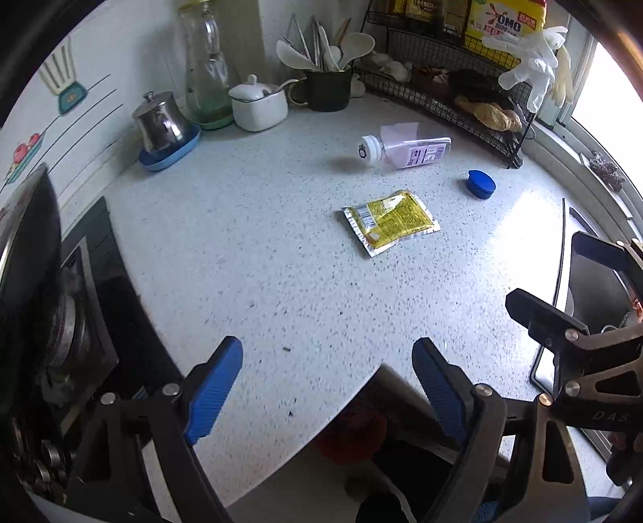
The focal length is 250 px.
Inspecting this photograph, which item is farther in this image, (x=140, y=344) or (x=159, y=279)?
(x=159, y=279)

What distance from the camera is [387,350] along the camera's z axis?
201 mm

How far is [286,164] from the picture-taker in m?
0.313

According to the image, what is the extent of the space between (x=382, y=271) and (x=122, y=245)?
1.126 ft

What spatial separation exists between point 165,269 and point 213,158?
19.7 cm

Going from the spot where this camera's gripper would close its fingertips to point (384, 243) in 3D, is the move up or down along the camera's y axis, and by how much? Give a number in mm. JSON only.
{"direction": "up", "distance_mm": 62}

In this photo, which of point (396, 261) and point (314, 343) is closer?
point (314, 343)

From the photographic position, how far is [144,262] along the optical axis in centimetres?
24.5

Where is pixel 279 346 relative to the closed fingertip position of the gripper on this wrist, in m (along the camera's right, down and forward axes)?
(-0.039, 0.032, 0.074)

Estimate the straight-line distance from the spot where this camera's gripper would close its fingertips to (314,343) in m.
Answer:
0.081

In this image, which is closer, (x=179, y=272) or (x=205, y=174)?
(x=179, y=272)

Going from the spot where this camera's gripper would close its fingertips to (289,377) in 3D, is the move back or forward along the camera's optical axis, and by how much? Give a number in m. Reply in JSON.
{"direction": "forward", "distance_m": 0.061}

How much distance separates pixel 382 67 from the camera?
1.208 ft

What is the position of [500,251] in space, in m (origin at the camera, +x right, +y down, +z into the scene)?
(0.217, -0.024, 0.247)

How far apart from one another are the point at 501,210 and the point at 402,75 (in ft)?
1.062

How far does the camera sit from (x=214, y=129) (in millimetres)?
377

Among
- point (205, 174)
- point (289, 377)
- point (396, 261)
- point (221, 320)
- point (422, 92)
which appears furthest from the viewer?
point (422, 92)

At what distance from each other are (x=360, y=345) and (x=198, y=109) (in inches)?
17.94

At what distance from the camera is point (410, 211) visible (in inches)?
10.33

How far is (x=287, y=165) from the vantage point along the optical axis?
0.312 m

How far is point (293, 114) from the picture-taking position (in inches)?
15.17

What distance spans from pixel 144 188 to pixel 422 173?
0.436 metres

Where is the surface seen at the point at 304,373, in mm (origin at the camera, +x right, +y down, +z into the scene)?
(-17, 87, 193)

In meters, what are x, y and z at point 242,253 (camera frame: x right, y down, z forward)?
(-0.086, -0.018, 0.247)

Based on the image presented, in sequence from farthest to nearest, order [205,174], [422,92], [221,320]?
[422,92]
[205,174]
[221,320]

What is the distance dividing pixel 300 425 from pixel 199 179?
1.097 ft

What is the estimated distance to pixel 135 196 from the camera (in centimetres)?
30.2
